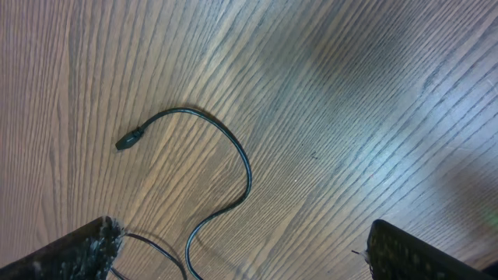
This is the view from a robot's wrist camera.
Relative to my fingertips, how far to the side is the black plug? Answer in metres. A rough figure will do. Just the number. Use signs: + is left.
0.13

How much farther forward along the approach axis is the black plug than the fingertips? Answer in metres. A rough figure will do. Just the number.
0.18

